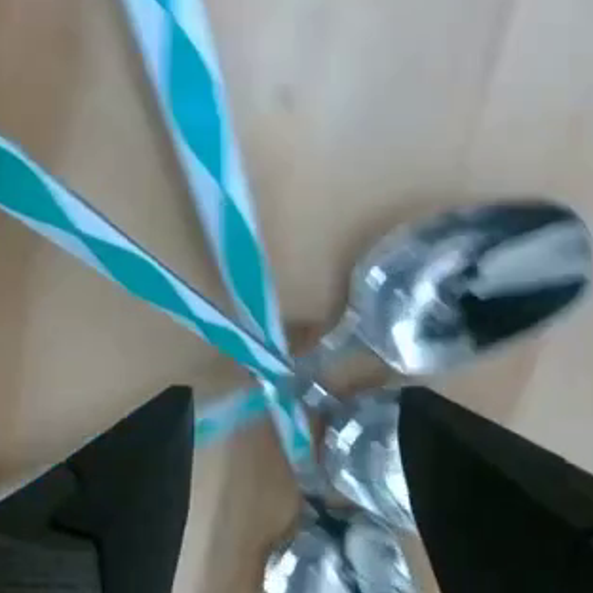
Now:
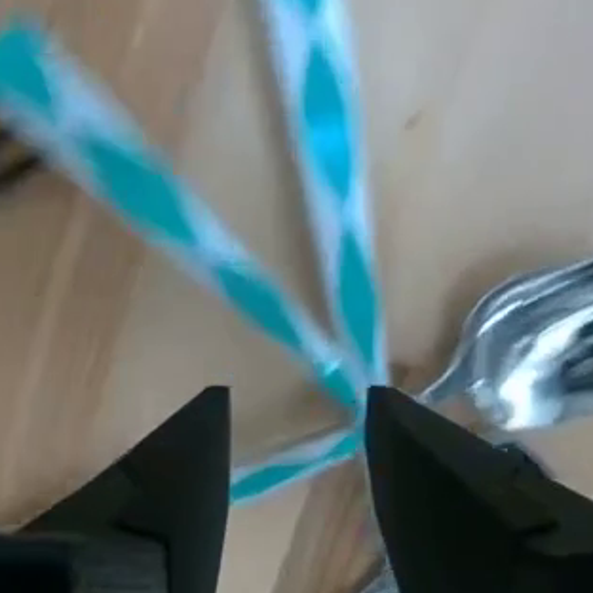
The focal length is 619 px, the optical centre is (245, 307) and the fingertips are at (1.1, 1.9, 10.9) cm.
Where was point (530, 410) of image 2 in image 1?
[422, 354]
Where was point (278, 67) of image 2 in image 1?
[143, 59]
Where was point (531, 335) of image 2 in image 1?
[412, 285]
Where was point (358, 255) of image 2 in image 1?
[244, 229]
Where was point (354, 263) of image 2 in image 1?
[240, 237]
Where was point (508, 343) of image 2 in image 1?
[391, 295]
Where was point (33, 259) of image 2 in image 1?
out of view
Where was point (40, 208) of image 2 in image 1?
out of view
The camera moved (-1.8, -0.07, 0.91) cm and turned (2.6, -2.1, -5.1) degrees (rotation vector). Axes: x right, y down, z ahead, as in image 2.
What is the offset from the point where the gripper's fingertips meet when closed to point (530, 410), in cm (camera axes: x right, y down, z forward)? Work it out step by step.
Same point in image 1: (422, 354)
Lens distortion: small
Without the rotation = (422, 354) rotated by (-2.6, 2.1, 5.1) degrees = (442, 400)
Shift in x = 442 − 530 = -88 px
Pixels from centre = 442 − 245 = 197 px
Depth = (focal length × move right − pixels from centre × move ahead) ÷ shift = (619 × (-1.8) − 197 × 0.91) ÷ (-88) = (-1114.2 − 179.27) ÷ (-88) = -1293.47 ÷ (-88) = 14.7 cm
Right of the camera = (x − centre x) × depth ÷ focal length = (530 − 245) × 14.7 ÷ 619 = 6.8 cm
Down from the camera = (y − centre y) × depth ÷ focal length = (410 − 307) × 14.7 ÷ 619 = 2.4 cm
Offset = (right, down, depth) − fingertips = (6.8, 2.4, 14.7) − (1.1, 1.9, 10.9) = (5.7, 0.5, 3.8) cm
Between the fingers? no
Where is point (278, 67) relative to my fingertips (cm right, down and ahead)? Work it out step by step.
Same point in image 1: (143, 59)
Lens distortion: small
Without the rotation = (143, 59) rotated by (-2.6, 2.1, 5.1) degrees = (188, 85)
Shift in x = 188 − 278 = -90 px
Pixels from centre = 188 − 245 = -57 px
Depth = (focal length × move right − pixels from centre × move ahead) ÷ shift = (619 × (-1.8) − (-57) × 0.91) ÷ (-90) = (-1114.2 − (-51.87)) ÷ (-90) = -1062.33 ÷ (-90) = 11.8 cm
Right of the camera = (x − centre x) × depth ÷ focal length = (278 − 245) × 11.8 ÷ 619 = 0.6 cm
Down from the camera = (y − centre y) × depth ÷ focal length = (67 − 307) × 11.8 ÷ 619 = -4.6 cm
Offset = (right, down, depth) − fingertips = (0.6, -4.6, 11.8) − (1.1, 1.9, 10.9) = (-0.5, -6.5, 0.9) cm
Between the fingers? no
